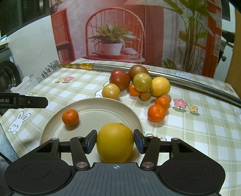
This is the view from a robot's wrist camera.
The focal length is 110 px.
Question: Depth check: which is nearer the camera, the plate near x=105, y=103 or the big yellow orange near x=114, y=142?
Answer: the big yellow orange

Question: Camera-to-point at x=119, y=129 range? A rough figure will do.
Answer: about 13 cm

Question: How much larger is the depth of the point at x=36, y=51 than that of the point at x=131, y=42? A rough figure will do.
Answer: about 41 cm

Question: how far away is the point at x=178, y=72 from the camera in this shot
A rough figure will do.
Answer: about 42 cm

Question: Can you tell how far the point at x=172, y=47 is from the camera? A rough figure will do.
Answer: about 54 cm

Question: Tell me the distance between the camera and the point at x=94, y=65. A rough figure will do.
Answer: about 45 cm

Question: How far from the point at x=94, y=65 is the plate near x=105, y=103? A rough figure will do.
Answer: about 26 cm

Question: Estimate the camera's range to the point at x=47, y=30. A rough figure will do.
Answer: about 92 cm

